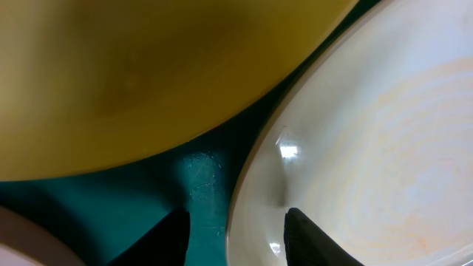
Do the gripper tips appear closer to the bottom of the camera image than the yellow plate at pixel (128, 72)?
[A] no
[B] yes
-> B
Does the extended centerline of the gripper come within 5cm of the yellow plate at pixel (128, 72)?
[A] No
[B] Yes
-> A
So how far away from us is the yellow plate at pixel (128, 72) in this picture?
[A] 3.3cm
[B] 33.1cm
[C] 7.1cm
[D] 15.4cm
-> C
